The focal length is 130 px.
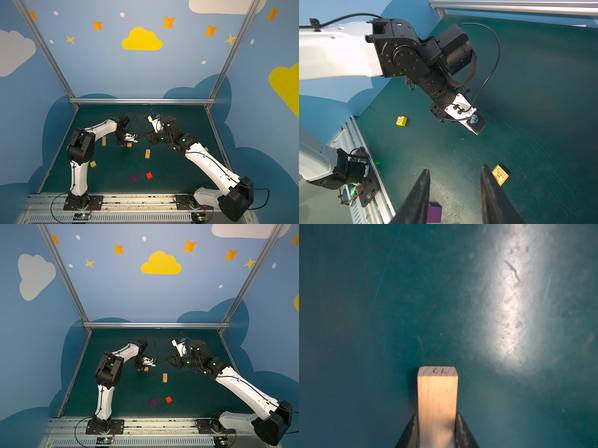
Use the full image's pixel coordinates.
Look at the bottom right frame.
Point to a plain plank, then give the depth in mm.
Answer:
(437, 393), 74 mm

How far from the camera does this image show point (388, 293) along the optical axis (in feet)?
0.249

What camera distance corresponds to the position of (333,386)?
0.082 meters

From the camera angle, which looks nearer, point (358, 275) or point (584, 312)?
point (358, 275)

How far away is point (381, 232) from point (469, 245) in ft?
0.161

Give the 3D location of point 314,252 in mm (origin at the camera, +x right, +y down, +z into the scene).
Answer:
(-76, -44, 67)

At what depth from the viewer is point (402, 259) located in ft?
0.242

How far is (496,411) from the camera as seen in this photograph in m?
0.100

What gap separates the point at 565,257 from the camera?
84mm

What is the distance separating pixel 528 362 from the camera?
95 mm

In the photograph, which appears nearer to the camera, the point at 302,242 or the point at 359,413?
the point at 302,242

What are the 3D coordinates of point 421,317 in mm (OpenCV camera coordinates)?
(-18, -11, 81)

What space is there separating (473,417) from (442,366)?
0.049 m

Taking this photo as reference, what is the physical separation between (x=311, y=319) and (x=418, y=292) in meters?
0.071

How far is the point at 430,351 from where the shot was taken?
0.085 meters

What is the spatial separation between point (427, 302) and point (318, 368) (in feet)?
0.290

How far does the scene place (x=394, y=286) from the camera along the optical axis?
7.6cm
